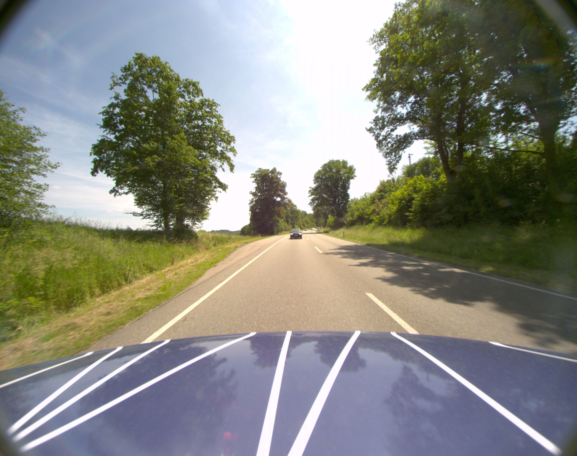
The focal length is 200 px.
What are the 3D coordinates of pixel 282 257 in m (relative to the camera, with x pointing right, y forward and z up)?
(-0.42, 11.94, -1.57)

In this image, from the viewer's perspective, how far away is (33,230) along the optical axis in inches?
297

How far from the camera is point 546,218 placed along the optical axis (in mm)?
11071

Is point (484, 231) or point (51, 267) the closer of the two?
point (51, 267)

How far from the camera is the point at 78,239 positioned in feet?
27.0

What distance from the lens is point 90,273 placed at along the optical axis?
6.11 meters

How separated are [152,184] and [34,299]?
1163 centimetres

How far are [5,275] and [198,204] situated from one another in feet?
46.8

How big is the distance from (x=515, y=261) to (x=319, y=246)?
11822 millimetres

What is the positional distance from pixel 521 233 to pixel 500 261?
13.6 ft

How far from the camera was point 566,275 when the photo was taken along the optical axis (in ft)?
20.4

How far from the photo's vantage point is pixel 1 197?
6.35m

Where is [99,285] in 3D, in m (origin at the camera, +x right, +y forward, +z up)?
(-6.15, 6.56, -1.79)

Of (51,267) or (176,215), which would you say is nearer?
(51,267)

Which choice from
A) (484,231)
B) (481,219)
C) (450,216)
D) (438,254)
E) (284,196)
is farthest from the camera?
(284,196)

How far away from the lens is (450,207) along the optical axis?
16908mm

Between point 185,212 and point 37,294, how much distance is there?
12.5 metres

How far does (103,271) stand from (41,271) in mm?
1945

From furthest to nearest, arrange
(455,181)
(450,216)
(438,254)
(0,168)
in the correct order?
(455,181) → (450,216) → (438,254) → (0,168)

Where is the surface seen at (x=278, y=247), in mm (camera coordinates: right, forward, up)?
(-956, 17799, -1511)

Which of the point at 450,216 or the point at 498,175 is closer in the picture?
the point at 498,175

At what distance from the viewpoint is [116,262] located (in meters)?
7.47

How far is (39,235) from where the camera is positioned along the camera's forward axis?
737 cm
